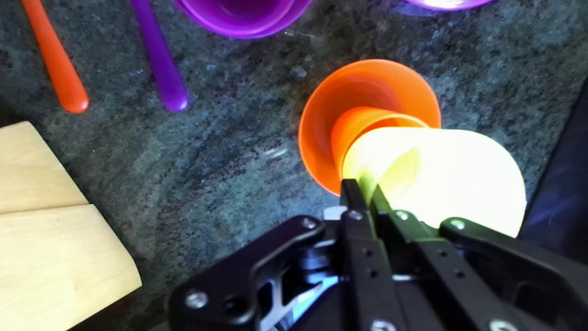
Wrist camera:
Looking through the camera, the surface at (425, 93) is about 27.3 cm away.
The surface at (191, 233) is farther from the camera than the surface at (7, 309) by 14.1 cm.
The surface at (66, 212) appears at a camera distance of 27.7 cm.
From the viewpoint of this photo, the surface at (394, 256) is 11.9 cm away.
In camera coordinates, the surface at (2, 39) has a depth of 26.9 cm.
